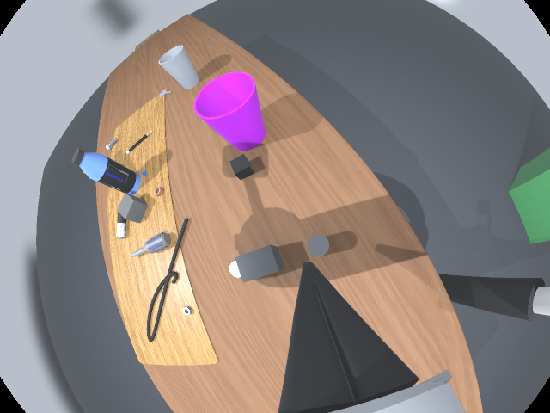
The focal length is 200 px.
Under 10 cm from the camera, the cylinder @ <318, 245>? Return a boolean. false
Please tell me whether the cup @ <227, 99> or the surface at <70, 253> is farther from the camera. The surface at <70, 253> is the farther one.
At what distance from the camera does the screwdriver @ <154, 244> appear? The depth is 29.1 cm.
Camera-to-coin @ <235, 269> range? Looks like 27.8 cm.
Distance from camera to the nut @ <186, 311>: does it exceed 10 cm? Return a boolean. true
camera to the surface at <272, 154> distance pls Around 31.3 cm.
